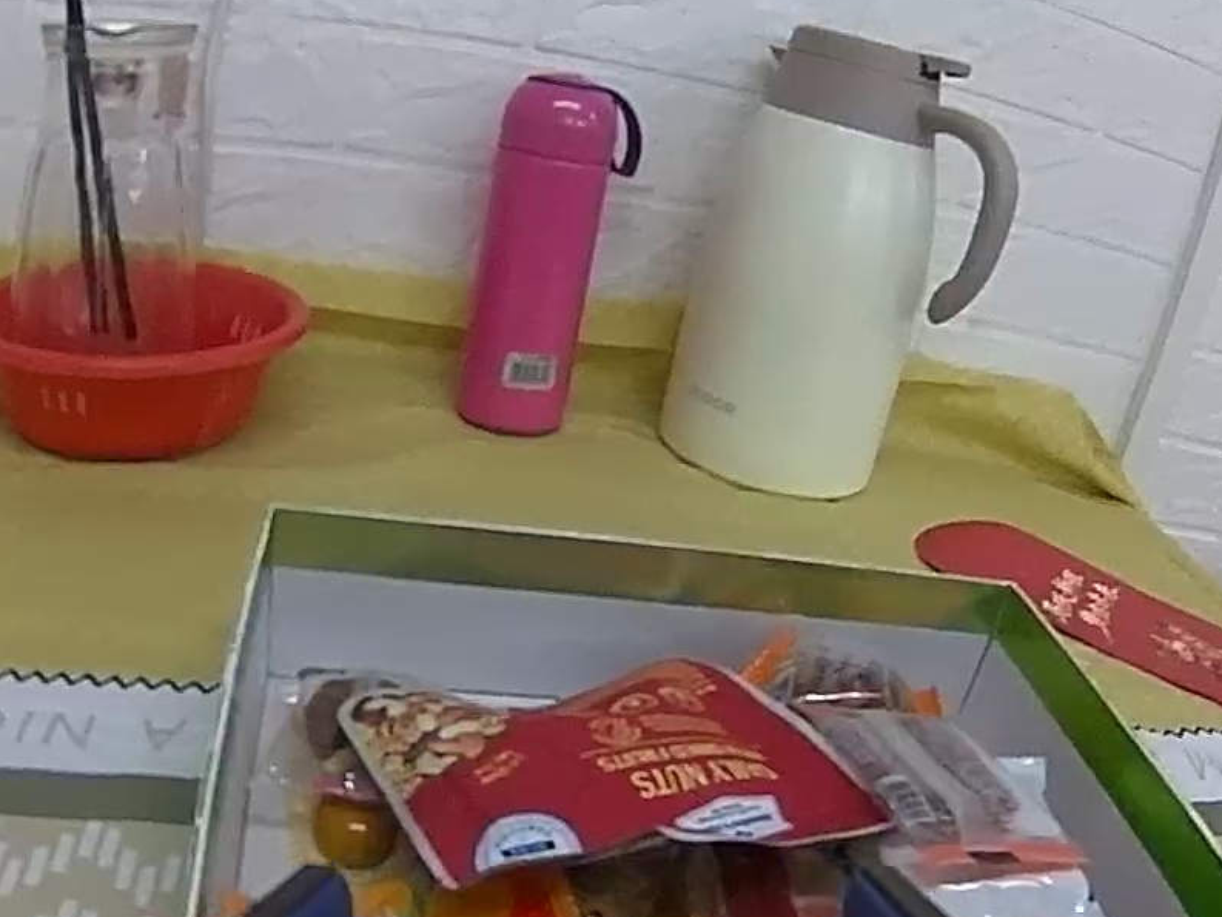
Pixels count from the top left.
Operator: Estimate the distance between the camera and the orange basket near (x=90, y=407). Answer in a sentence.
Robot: The camera is 19.1 inches from the orange basket near (x=90, y=407).
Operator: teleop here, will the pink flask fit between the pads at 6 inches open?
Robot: Yes.
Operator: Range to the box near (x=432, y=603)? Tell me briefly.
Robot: Around 15.3 inches.
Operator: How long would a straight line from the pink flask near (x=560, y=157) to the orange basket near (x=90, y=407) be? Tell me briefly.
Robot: About 10.6 inches apart.
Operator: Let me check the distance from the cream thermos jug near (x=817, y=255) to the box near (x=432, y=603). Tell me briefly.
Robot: Around 12.5 inches.
